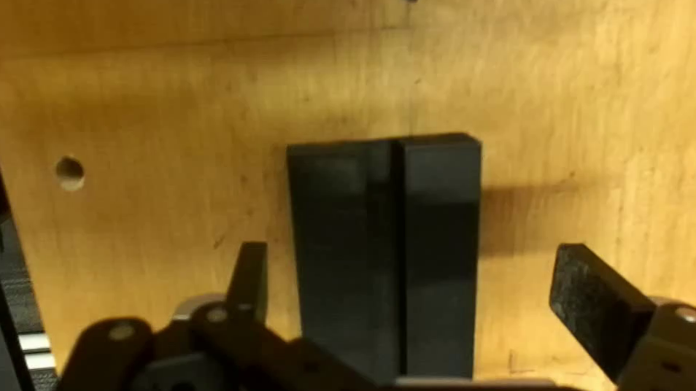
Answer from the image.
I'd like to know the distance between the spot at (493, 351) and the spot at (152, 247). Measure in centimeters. 14.2 cm.
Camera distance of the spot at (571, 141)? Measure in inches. 7.7 in.
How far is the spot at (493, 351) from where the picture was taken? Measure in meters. 0.224 m.
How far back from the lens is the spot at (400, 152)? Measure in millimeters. 180 mm.
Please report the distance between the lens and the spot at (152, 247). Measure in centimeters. 19.3 cm.
